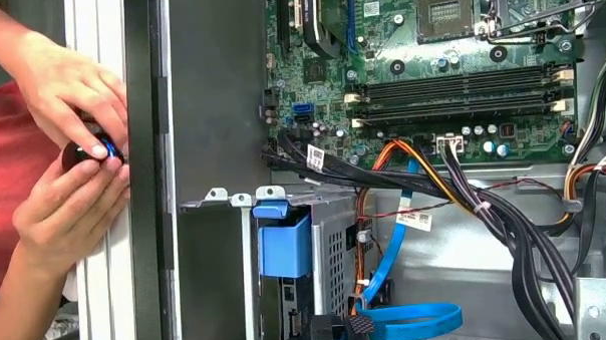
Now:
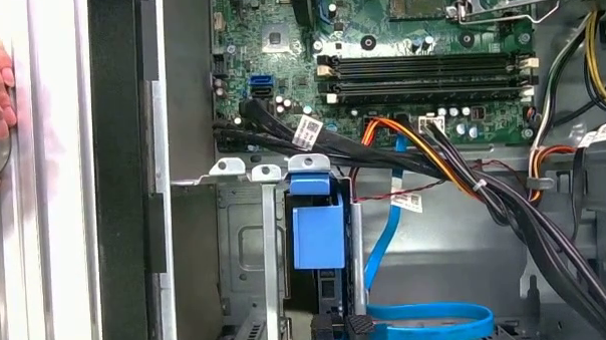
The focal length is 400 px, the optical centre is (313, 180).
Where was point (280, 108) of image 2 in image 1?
[316, 133]
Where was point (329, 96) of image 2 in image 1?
[354, 121]
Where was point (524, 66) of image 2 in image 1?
[557, 79]
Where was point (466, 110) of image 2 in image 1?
[491, 128]
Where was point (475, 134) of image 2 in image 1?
[503, 152]
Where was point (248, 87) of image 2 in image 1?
[293, 115]
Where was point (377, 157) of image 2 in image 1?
[379, 179]
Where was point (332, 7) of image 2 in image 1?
[360, 38]
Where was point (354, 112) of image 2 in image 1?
[380, 134]
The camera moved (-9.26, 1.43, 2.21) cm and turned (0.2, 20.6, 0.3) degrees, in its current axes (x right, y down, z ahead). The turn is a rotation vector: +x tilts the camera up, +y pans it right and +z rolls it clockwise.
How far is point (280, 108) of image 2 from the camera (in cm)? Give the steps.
Same point in image 1: (316, 133)
Lens distortion: small
Without the rotation = (316, 133) rotated by (-0.2, -20.6, -0.3) degrees = (166, 132)
Disparity in x = 166 − 280 = -114 px
Pixels from centre = 166 − 313 = -147 px
Depth = (focal length × move right − pixels from centre × move ahead) ÷ disparity = (400 × (-9.26) − (-147) × 2.21) ÷ (-114) = (-3704 − (-324.87)) ÷ (-114) = -3379.13 ÷ (-114) = 29.6 cm
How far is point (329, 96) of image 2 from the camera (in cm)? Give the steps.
Same point in image 1: (354, 121)
Lens distortion: small
Without the rotation = (354, 121) rotated by (-0.2, -20.6, -0.3) degrees = (207, 121)
Disparity in x = 207 − 329 = -122 px
Pixels from centre = 207 − 313 = -106 px
Depth = (focal length × move right − pixels from centre × move ahead) ÷ disparity = (400 × (-9.26) − (-106) × 2.21) ÷ (-122) = (-3704 − (-234.26)) ÷ (-122) = -3469.74 ÷ (-122) = 28.4 cm
